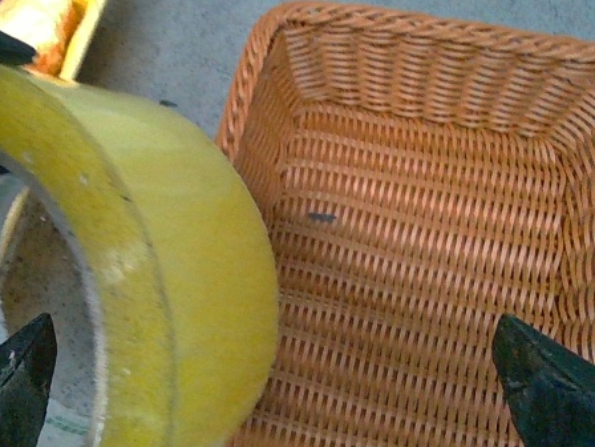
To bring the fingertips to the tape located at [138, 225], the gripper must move 22 mm left, 22 mm up and 1 mm forward.
